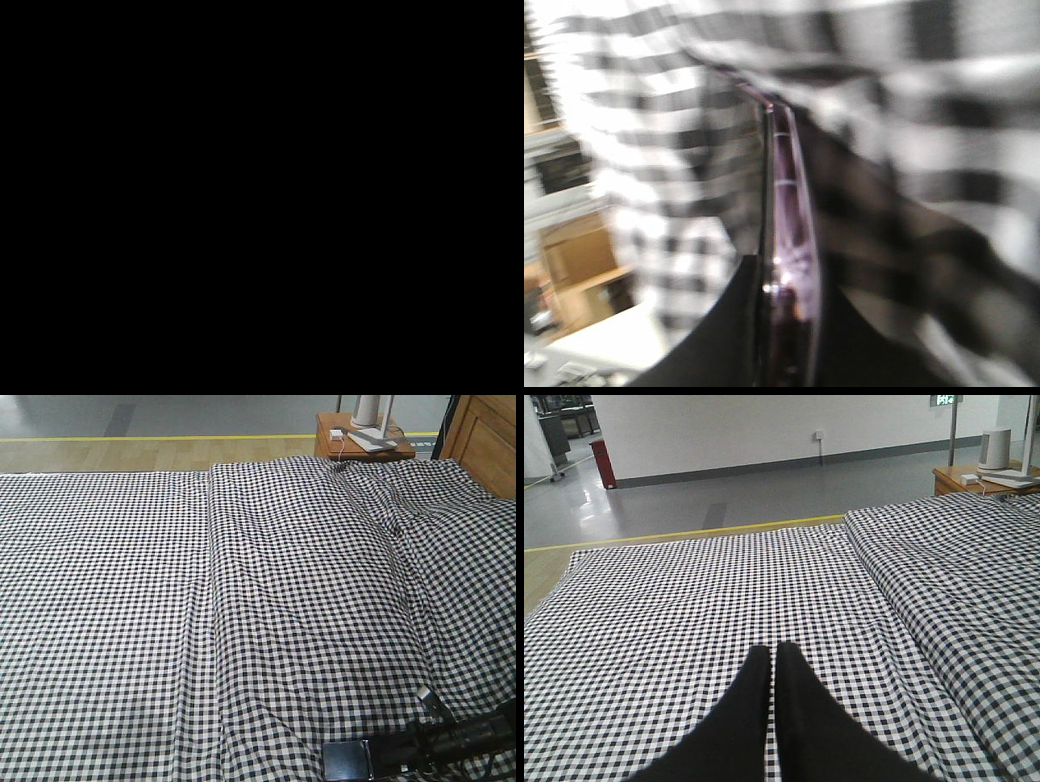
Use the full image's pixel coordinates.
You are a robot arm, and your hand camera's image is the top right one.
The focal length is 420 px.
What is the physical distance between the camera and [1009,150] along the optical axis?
0.094 meters

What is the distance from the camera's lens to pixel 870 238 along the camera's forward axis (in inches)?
5.80

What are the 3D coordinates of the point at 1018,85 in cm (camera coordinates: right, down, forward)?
(4.5, -2.1, 8.2)

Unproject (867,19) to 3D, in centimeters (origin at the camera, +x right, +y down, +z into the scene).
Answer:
(2.0, -4.0, 9.8)

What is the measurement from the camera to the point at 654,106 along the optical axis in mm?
252

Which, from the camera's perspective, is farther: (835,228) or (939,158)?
(835,228)

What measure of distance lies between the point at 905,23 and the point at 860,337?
6.5 centimetres

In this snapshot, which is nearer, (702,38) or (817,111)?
(817,111)

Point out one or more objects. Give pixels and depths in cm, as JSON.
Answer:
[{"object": "phone", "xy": [791, 203], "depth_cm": 11.2}]

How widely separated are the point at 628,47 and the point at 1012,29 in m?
0.220

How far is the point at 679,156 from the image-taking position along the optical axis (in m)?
0.258

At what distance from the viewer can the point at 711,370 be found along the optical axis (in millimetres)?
70

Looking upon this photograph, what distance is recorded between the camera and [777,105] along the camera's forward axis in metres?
0.158

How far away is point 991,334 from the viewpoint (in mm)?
110

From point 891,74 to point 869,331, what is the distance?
0.062 metres

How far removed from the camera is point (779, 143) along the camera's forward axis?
13.5 cm

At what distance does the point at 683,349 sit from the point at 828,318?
2.8 cm

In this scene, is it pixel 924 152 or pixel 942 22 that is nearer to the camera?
pixel 942 22
